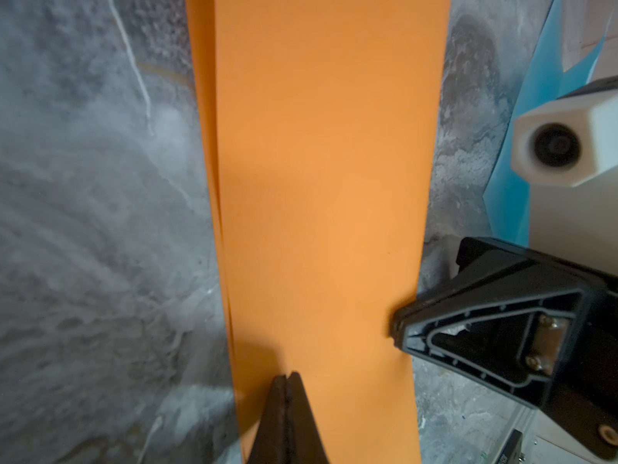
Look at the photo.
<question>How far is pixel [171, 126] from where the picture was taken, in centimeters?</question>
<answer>It's about 6 cm away.</answer>
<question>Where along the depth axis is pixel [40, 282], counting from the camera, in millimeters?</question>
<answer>Maybe 49 mm.</answer>
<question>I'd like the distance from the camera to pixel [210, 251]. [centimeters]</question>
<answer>Looks like 7 cm.</answer>
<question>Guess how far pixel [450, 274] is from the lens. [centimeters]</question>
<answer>About 19 cm from the camera.</answer>
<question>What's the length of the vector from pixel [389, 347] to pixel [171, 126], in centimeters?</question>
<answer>It's about 14 cm.</answer>
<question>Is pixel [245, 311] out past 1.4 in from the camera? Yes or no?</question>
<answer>yes</answer>
